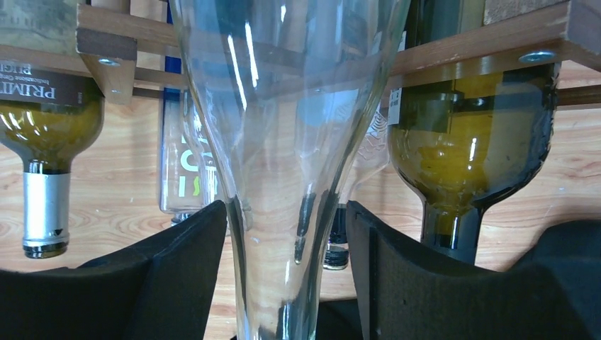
Query: If you push the bottle near (x=470, y=129) sideways from its left side, as seen from the camera, does it move toward the gripper or away from the gripper?
Result: Away from the gripper.
Query: To slide the bottle near (x=470, y=129) away from the centre of the photo, which side of it should you push on, left or right?
Result: Left.
